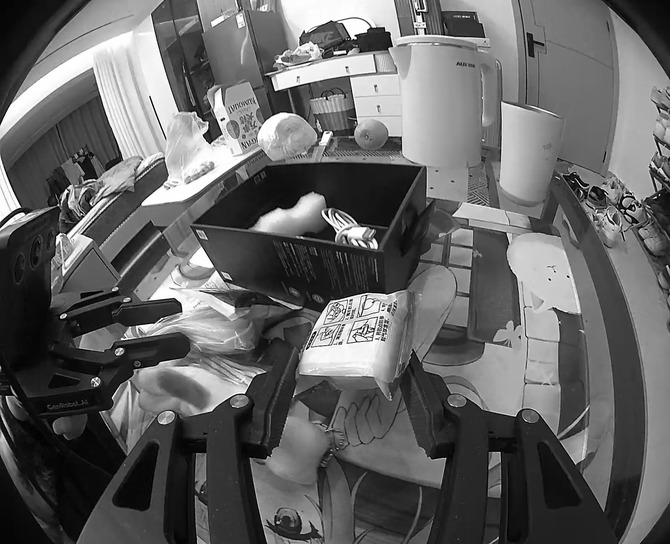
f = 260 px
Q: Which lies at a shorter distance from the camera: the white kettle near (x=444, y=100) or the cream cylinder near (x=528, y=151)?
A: The cream cylinder.
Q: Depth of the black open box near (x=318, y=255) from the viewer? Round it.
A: Around 15 cm.
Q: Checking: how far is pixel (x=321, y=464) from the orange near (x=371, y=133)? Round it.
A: Around 48 cm.
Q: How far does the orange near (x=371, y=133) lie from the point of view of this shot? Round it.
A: Around 41 cm.
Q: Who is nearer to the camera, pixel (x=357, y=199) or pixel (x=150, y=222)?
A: Pixel (x=357, y=199).
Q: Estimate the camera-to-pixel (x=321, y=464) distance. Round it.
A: Around 12 cm.
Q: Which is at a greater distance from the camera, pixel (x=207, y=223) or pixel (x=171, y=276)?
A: Pixel (x=171, y=276).
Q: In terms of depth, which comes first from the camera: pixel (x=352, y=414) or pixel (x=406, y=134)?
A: Pixel (x=352, y=414).
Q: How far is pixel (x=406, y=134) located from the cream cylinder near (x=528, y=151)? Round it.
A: Around 22 cm.
